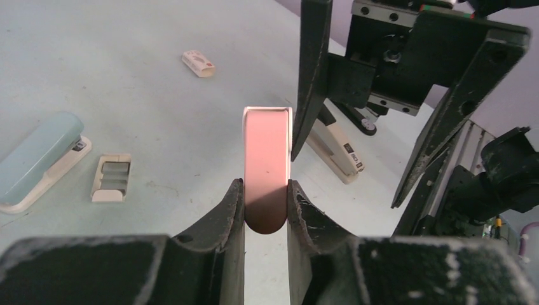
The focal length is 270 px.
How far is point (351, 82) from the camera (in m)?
0.23
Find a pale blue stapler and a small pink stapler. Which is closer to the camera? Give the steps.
Pale blue stapler: at (37, 159), depth ≈ 25.9 cm
Small pink stapler: at (266, 145), depth ≈ 13.9 cm
Comparison: 13.9 < 25.9
Closer to the camera: small pink stapler
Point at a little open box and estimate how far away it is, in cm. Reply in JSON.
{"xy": [96, 181], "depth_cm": 29.9}
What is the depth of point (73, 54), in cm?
41.9
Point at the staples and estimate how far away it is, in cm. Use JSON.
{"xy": [115, 173], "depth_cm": 31.6}
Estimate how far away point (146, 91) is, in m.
0.42
